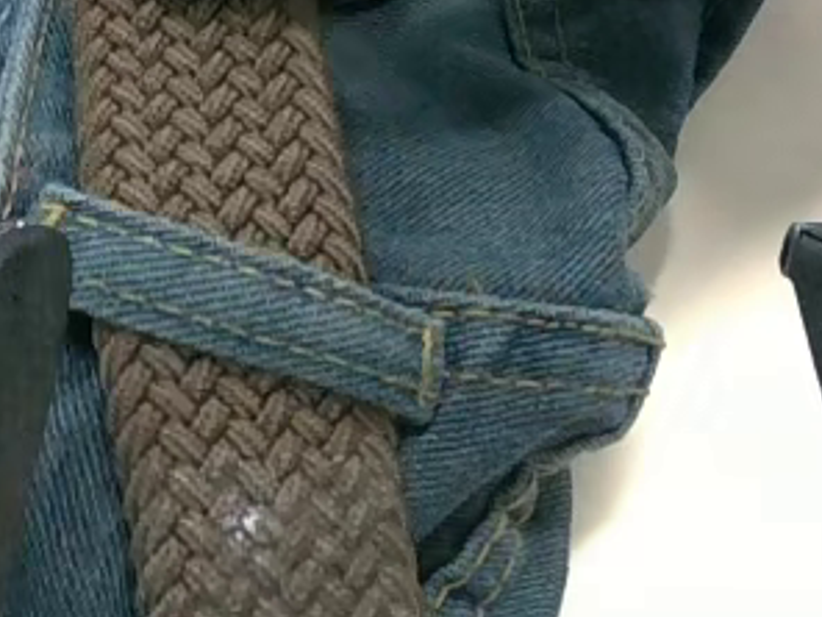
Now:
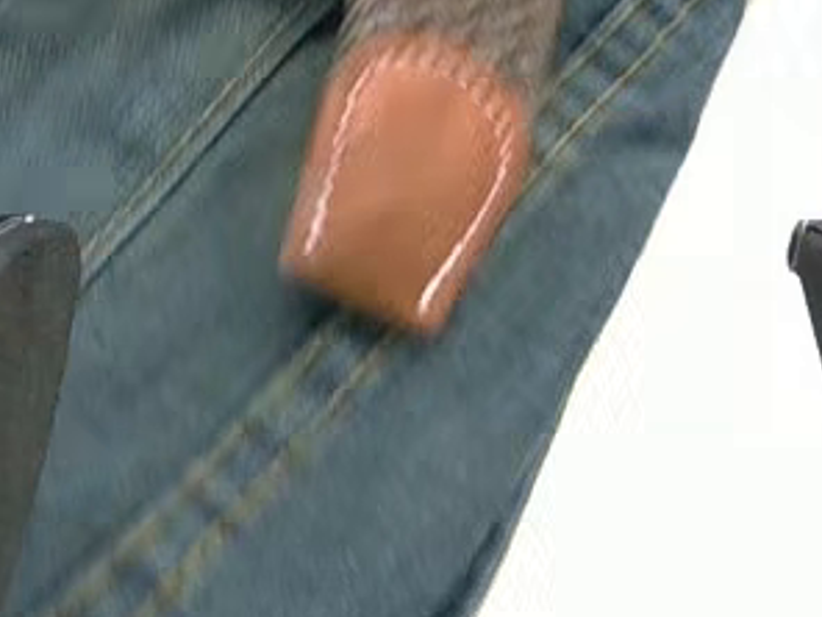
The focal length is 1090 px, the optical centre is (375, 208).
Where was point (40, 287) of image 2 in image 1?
on the gripper
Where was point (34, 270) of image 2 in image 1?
on the gripper
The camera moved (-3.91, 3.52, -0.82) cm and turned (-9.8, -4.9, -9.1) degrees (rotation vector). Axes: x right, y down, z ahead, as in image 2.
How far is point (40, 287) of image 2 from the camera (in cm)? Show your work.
Same point in image 1: it moves with the camera, so can't triangulate
Depth by eye ~ 8.7 cm
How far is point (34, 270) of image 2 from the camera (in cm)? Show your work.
Same point in image 1: it moves with the camera, so can't triangulate
Depth by eye ~ 8.6 cm
